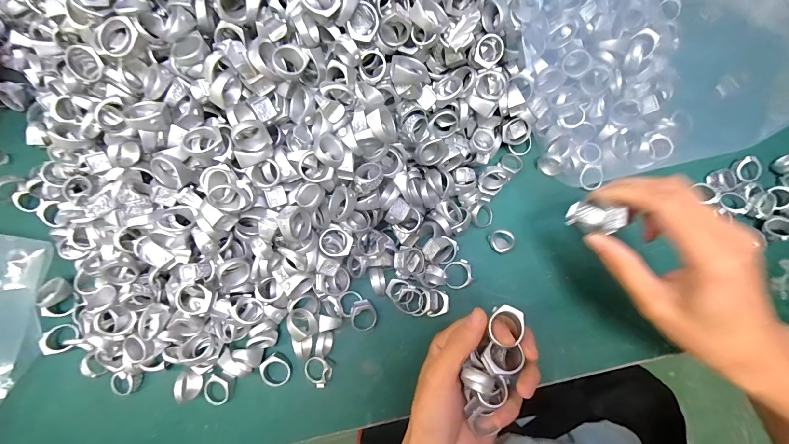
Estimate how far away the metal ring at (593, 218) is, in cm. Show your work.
Opposite edges: (565, 214), (628, 224)
Physical size ≈ 4.2 cm
Size in pixels = sqrt((628 - 565)^2 + (224 - 214)^2) = 64 px
Focal length ≈ 350 px
Distance = focal length * physical size / size in pixels = 350 * 4.2 / 64 = 23.0 cm
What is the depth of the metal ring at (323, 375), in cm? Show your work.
Opposite edges: (318, 356), (318, 388)
Physical size ≈ 2.6 cm
Size in pixels = 388 - 356 = 32 px
Distance = focal length * physical size / size in pixels = 350 * 2.6 / 32 = 28.4 cm
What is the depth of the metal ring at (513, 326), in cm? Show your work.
Opposite edges: (508, 305), (508, 347)
Physical size ≈ 2.8 cm
Size in pixels = 347 - 305 = 42 px
Distance = focal length * physical size / size in pixels = 350 * 2.8 / 42 = 23.3 cm
